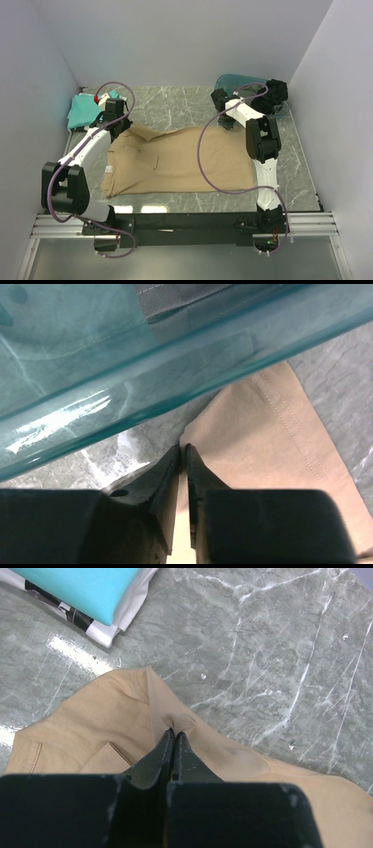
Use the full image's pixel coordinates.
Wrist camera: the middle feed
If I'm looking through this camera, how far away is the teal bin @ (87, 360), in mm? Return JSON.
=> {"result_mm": 125}
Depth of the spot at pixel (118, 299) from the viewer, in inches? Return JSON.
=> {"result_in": 4.6}
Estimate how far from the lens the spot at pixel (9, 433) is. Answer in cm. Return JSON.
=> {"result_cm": 12.9}
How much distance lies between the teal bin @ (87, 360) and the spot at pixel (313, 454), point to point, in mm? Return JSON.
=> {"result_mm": 162}
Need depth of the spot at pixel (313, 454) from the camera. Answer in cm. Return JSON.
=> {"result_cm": 16.6}
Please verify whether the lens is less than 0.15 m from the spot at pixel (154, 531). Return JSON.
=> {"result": true}
